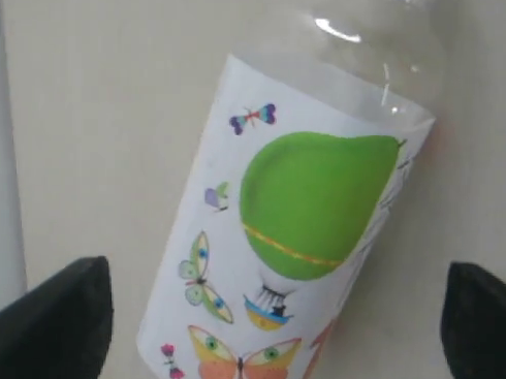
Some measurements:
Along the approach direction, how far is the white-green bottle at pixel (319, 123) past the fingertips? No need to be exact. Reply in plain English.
Measured along the approach axis, the fingertips are short of the white-green bottle at pixel (319, 123) by 3 centimeters.
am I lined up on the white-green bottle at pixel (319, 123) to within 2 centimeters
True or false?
false
